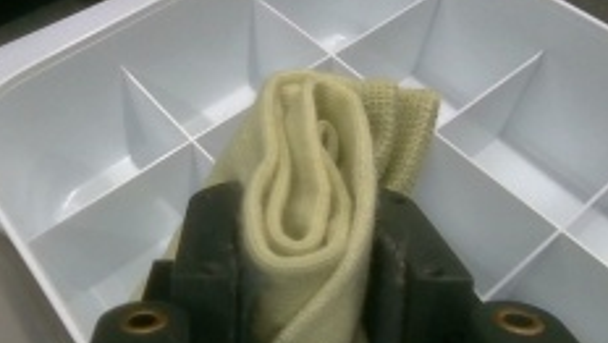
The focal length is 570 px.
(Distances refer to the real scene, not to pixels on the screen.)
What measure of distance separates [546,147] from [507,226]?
0.080 meters

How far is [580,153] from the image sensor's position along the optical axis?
0.286 m

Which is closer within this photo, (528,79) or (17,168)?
(17,168)

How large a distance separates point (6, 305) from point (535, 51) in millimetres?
271

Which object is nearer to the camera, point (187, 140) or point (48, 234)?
point (48, 234)

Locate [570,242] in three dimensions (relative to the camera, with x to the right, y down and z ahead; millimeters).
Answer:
(95, 26, 216)

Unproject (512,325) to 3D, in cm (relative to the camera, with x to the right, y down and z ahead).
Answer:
(2.4, 1.8, 6.9)

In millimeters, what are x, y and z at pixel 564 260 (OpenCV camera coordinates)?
(97, 34, 223)

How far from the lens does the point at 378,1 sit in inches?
12.59

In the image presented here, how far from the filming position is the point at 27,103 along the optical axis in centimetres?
23.5

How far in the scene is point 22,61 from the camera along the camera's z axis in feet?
1.129

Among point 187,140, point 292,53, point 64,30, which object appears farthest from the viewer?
point 64,30

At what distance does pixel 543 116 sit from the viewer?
291 millimetres

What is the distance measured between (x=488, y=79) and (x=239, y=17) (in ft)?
0.430

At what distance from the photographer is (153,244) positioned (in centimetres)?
26.5

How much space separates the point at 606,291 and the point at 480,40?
136 mm

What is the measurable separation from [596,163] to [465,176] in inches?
3.22

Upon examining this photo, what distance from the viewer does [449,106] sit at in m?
0.329

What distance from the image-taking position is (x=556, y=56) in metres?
0.271

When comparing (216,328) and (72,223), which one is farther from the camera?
(72,223)

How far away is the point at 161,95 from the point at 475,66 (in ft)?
0.530

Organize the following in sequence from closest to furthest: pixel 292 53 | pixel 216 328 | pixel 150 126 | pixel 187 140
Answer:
pixel 216 328
pixel 187 140
pixel 150 126
pixel 292 53

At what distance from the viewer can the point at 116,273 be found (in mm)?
257
